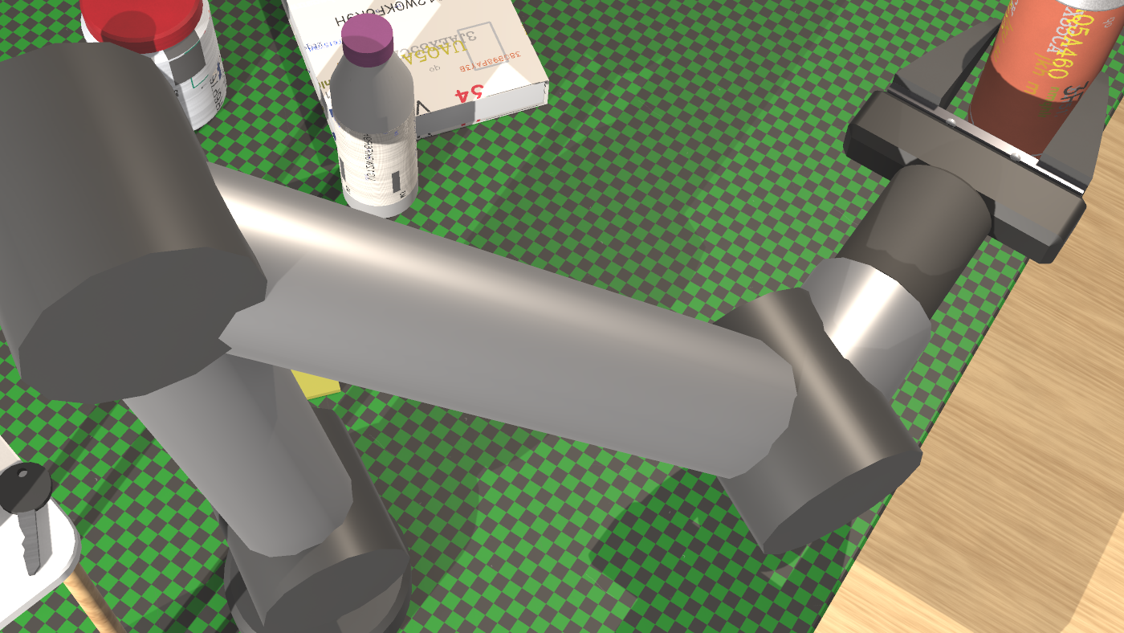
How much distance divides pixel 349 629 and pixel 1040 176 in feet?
1.414

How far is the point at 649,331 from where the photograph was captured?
0.555 meters

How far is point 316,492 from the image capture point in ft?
2.153

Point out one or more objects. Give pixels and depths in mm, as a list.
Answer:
- key (26, 504): 578 mm

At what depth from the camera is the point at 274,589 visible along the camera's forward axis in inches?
27.46

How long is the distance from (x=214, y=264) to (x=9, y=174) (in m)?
0.067

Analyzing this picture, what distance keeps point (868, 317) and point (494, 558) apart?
1.066ft

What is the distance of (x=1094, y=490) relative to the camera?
64.13 inches

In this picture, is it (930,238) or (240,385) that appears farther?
(930,238)

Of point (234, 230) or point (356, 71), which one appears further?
point (356, 71)

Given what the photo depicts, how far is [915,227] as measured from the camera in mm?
641

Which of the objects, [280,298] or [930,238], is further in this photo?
[930,238]

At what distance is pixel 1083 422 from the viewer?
1670mm

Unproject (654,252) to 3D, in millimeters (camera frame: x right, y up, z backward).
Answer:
(62, 43, -965)

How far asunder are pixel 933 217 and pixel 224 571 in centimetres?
43.4

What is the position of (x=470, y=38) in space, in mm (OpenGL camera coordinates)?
(-64, 194, -1010)

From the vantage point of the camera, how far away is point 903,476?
24.60 inches

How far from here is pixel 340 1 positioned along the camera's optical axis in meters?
1.020
